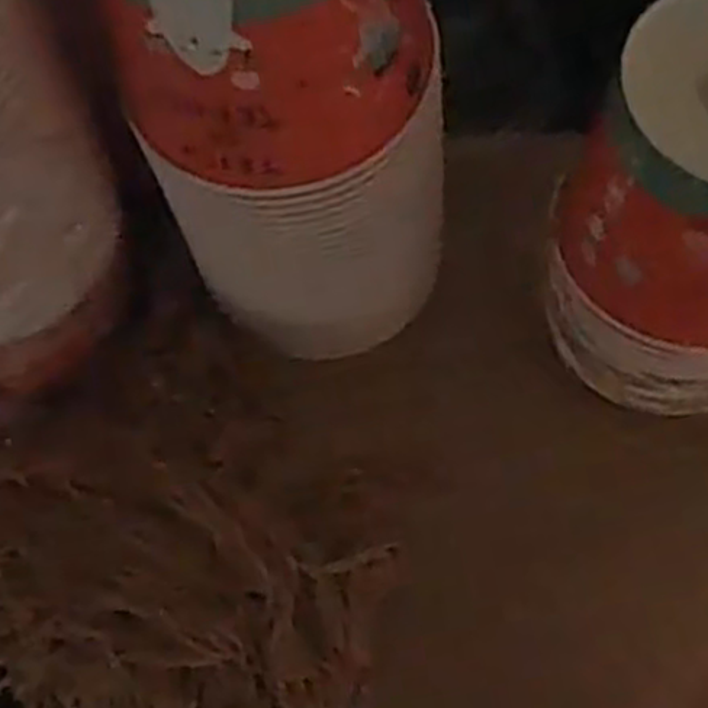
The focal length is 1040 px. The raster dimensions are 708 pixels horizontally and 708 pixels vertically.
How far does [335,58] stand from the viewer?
18.04 inches

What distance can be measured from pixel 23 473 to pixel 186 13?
28.3 centimetres

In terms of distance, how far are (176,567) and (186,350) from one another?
0.470 ft

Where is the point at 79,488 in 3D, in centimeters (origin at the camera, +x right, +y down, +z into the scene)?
(-15.2, 7.5, 58.6)

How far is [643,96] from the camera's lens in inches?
19.11

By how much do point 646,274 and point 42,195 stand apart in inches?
11.70

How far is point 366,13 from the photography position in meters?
0.450

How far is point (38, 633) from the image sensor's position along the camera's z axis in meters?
0.548

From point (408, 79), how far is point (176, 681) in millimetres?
338

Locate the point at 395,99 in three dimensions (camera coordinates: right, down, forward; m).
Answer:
(0.020, -0.121, 0.501)

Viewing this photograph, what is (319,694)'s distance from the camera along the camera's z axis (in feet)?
1.882

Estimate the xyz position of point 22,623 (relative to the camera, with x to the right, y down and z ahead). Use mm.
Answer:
(-171, 140, 546)

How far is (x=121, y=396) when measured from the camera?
0.618 meters

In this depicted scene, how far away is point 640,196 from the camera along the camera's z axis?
1.655 feet

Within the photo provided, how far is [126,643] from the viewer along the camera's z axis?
0.560 m

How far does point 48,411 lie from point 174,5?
0.267 metres

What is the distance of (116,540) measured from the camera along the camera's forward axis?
1.885ft
